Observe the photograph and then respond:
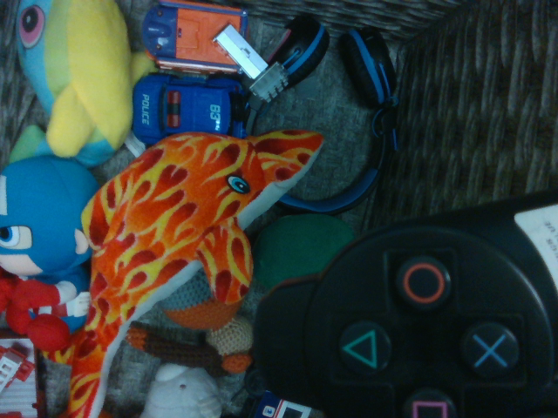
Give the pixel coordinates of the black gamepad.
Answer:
(418,340)

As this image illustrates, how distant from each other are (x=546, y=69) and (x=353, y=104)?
202mm

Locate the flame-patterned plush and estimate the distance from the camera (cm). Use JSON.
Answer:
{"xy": [174, 205], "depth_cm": 35.4}

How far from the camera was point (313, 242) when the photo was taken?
1.378 ft

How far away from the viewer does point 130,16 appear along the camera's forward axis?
40.9 centimetres

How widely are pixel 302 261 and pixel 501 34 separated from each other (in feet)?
0.688

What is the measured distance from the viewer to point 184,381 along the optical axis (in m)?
0.435

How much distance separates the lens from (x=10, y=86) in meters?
0.410

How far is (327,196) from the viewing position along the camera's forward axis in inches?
18.63

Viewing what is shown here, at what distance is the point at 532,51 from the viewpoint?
0.289m

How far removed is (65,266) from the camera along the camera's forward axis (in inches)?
15.05

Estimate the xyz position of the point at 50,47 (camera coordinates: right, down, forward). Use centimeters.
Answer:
(-15.2, -10.3, 35.2)

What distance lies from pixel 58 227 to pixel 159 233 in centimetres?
7.2

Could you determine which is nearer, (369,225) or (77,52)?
(77,52)

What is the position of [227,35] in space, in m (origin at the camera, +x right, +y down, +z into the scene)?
(-0.038, -0.120, 0.379)

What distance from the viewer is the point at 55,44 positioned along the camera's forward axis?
0.351 metres

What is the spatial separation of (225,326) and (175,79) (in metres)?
0.202
